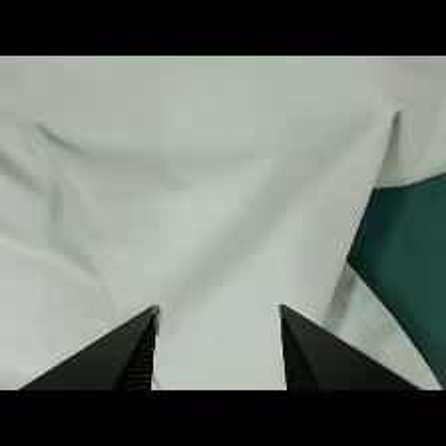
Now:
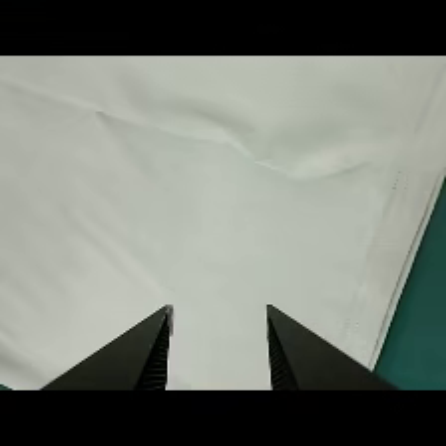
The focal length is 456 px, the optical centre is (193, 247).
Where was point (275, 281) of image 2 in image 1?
hidden
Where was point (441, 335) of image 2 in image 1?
out of view
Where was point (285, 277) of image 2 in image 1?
hidden
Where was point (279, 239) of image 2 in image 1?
hidden
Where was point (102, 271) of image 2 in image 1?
hidden
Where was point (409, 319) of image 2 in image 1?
out of view
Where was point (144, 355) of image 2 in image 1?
on the gripper
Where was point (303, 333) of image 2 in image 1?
on the gripper
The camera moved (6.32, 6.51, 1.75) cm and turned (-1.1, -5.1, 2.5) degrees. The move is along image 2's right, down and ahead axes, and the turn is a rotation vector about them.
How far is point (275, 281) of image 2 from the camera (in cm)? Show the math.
Match in image 1: hidden, so can't triangulate
Depth by eye: about 32.2 cm
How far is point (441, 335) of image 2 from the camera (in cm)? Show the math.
Match in image 1: out of view, so can't triangulate
Depth by eye: about 29.9 cm
